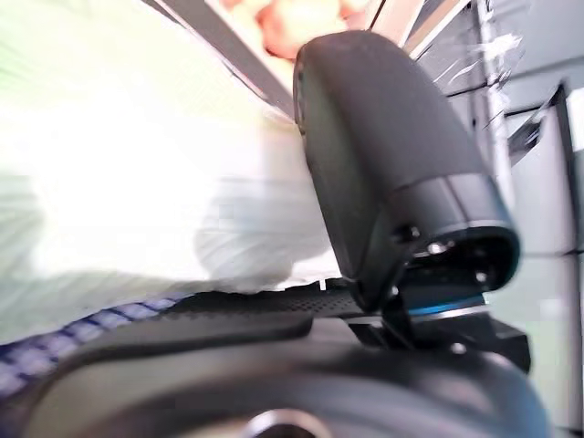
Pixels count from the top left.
Quick one: depth of point (x=450, y=92)? Report lengths in metres. Round it. Leave out the unit.
Answer:
1.3
